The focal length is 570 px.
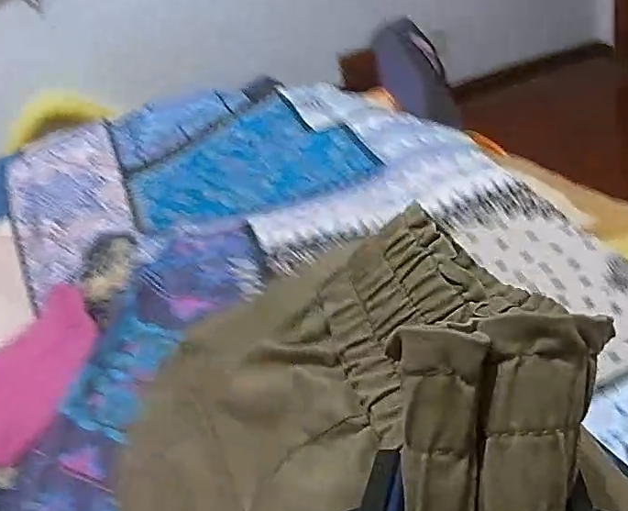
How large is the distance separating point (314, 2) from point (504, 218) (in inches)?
55.88

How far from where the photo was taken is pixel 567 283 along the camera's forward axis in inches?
13.62

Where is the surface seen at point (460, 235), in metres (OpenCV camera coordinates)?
(0.111, -0.016, 0.420)

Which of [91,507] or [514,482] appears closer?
[514,482]

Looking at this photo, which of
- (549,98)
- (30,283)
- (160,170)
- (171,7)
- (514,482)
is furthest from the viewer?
(549,98)

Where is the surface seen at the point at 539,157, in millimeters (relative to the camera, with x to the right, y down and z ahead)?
(653, -305, 1563)

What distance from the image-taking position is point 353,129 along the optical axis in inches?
23.75

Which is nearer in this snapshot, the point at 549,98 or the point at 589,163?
the point at 589,163

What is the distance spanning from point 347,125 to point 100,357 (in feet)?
1.233

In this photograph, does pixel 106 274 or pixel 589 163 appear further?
pixel 589 163

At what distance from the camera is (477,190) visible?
1.484 feet

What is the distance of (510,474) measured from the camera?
0.294 feet

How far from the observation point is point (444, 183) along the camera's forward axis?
1.544ft

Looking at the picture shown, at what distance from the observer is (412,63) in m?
1.591

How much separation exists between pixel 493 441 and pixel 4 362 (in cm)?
58.1

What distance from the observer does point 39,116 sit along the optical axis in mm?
1403

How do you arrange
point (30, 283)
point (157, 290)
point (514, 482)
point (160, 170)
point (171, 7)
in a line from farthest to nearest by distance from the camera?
point (171, 7) → point (160, 170) → point (30, 283) → point (157, 290) → point (514, 482)

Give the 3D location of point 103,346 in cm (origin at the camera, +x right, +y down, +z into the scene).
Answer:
(-14.8, 5.6, 36.6)

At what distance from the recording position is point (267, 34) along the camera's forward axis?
1601 mm

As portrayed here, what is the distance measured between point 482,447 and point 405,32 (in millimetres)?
1697

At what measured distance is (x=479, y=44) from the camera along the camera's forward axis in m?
1.937

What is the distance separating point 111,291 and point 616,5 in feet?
7.539

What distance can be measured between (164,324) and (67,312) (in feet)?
0.706
